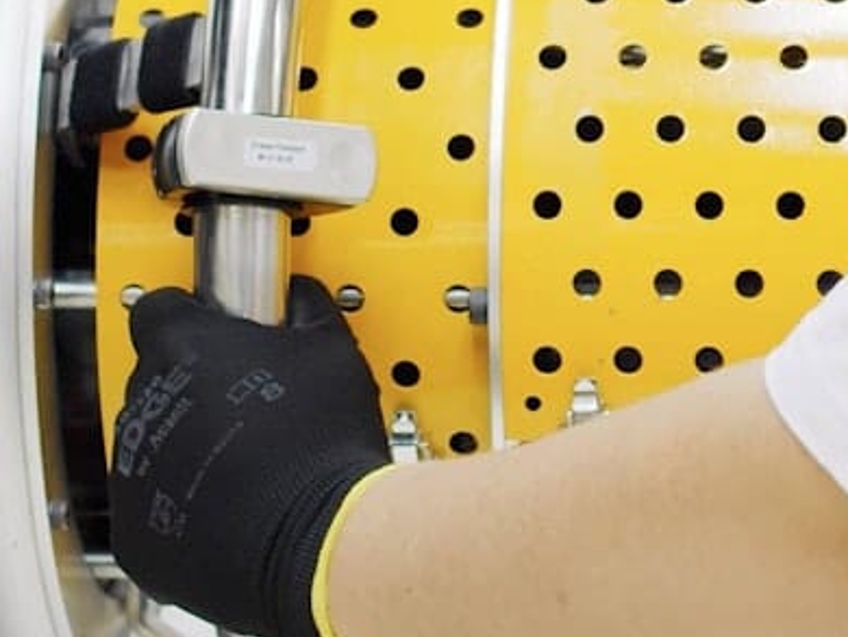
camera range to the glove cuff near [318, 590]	1.185 metres.
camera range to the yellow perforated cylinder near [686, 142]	1.310 metres.
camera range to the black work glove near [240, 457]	1.220 metres.
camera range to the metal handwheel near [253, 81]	1.281 metres.
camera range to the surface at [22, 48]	1.297 metres.
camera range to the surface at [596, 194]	1.306 metres.
